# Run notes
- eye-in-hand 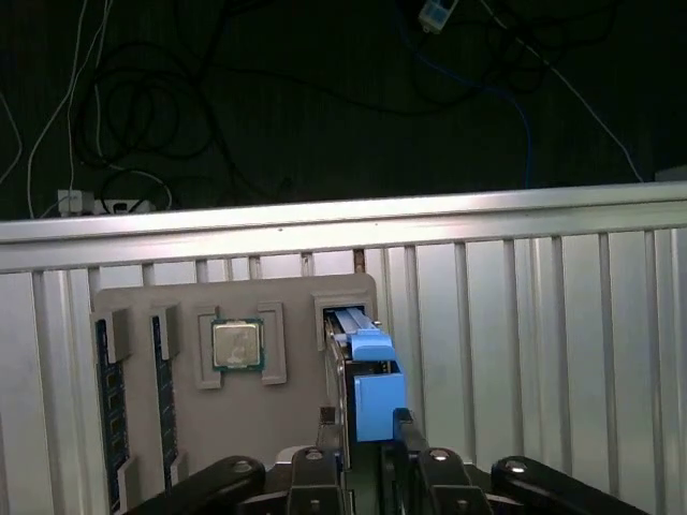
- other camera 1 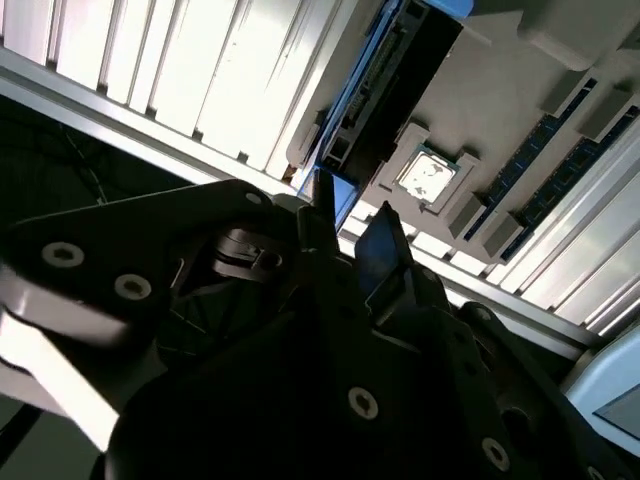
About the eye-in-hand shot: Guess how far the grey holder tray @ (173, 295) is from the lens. Depth: 30.8 cm.
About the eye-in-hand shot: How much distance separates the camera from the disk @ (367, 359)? 17.2 cm, roughly.
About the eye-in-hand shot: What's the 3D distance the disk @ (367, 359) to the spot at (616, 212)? That's roughly 28.1 cm.
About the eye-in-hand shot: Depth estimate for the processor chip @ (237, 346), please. 30.1 cm from the camera.
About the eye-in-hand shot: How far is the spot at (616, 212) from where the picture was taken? It's roughly 34.0 cm from the lens.
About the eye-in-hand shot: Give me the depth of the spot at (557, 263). That's 33.8 cm.
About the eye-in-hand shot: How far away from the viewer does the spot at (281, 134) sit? Looks like 114.7 cm.
